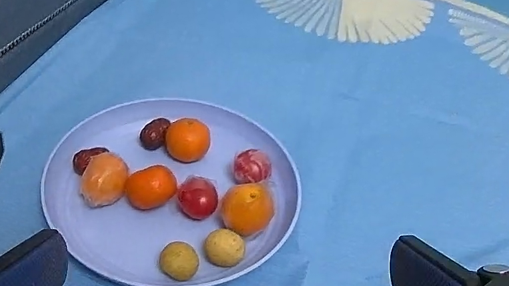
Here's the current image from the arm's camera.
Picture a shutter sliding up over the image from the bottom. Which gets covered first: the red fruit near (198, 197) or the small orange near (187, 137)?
the red fruit

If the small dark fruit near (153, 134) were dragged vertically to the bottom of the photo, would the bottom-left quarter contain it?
yes

